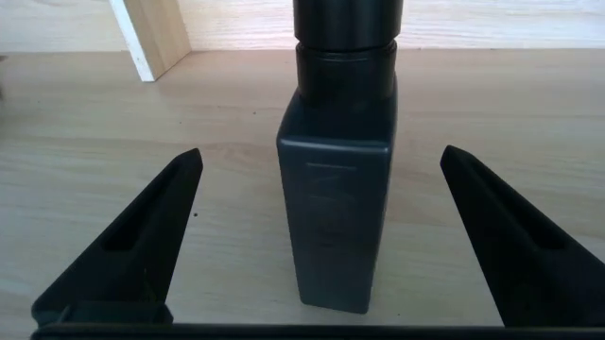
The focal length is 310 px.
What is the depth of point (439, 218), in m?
0.191
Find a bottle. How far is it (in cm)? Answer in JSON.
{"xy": [345, 204], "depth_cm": 10.1}
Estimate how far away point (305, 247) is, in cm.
12.1
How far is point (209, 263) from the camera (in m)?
0.177
